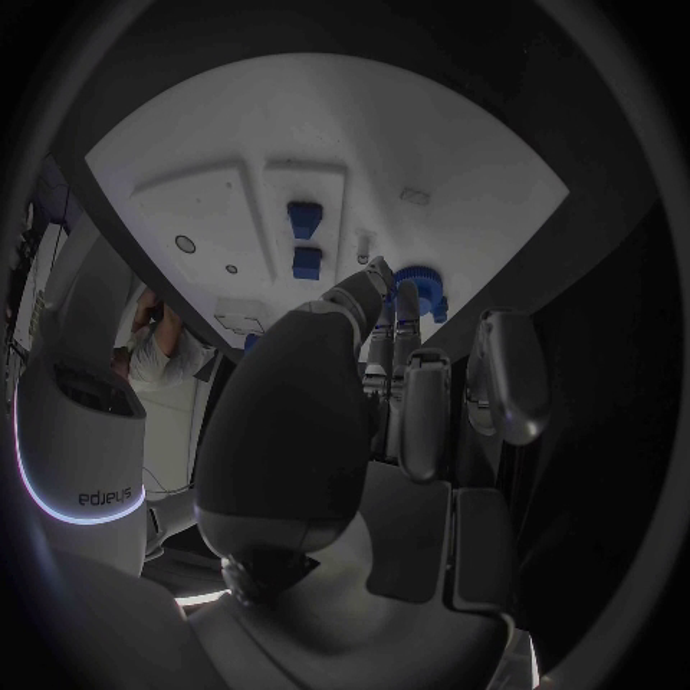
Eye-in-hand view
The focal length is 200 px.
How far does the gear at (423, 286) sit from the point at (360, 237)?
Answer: 7.3 centimetres or so.
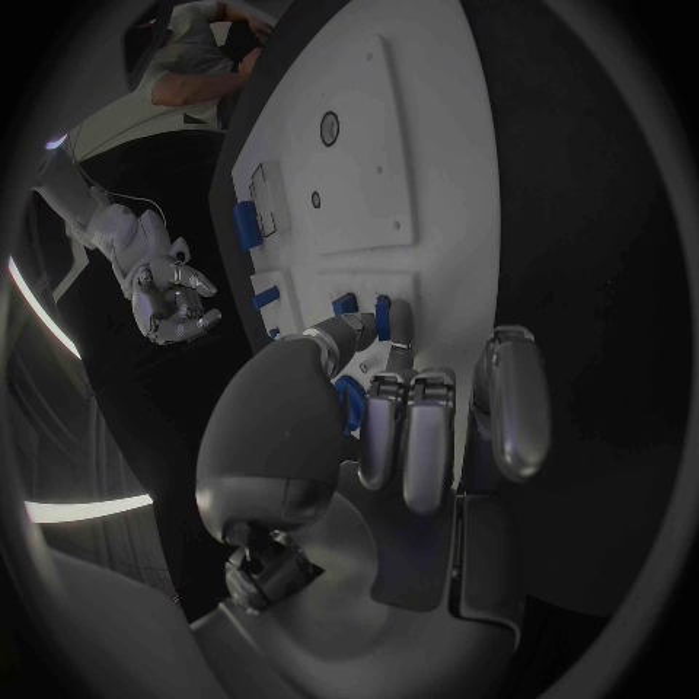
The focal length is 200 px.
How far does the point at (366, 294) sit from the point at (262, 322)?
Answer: 37.0 centimetres or so.
